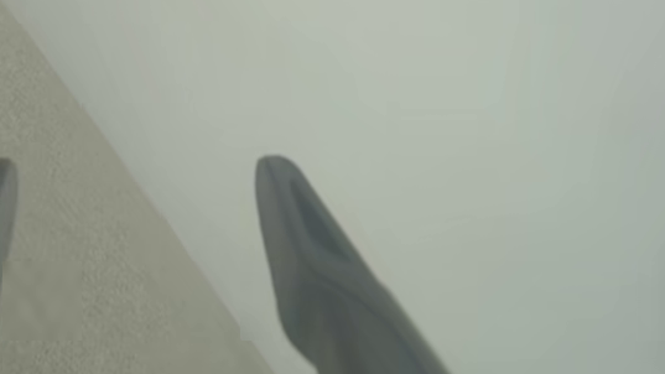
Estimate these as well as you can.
In terms of distance to the camera, between point [197, 118] and point [533, 343] the larger belongs to point [533, 343].
In camera coordinates, point [254, 368] has a depth of 0.575 m.
The vector from point [533, 343] to point [611, 66] has a length of 0.427 m.
Point [177, 282] lies at roughly 0.474 m from the camera.
